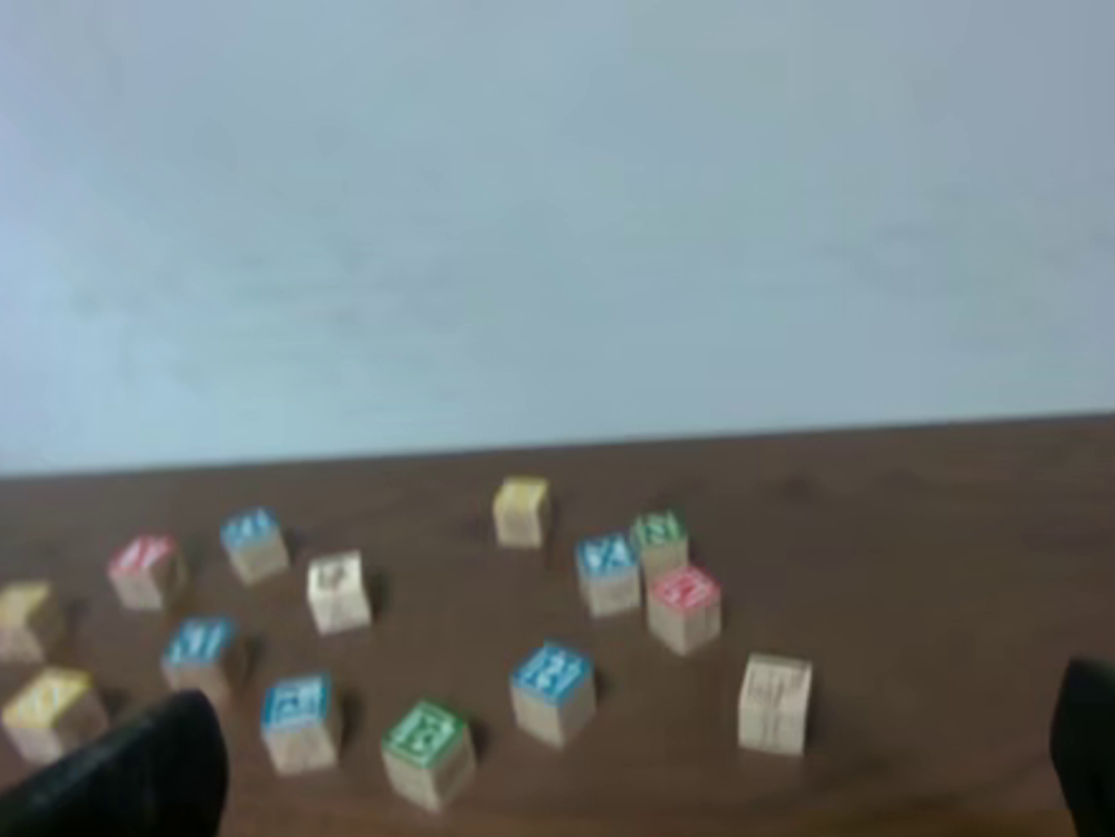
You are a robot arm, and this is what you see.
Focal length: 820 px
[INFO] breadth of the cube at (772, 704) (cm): 3.0
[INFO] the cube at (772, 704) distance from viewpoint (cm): 37.7
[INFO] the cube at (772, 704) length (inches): 1.7
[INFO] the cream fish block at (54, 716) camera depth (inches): 15.8
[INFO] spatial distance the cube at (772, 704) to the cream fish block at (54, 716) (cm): 35.1
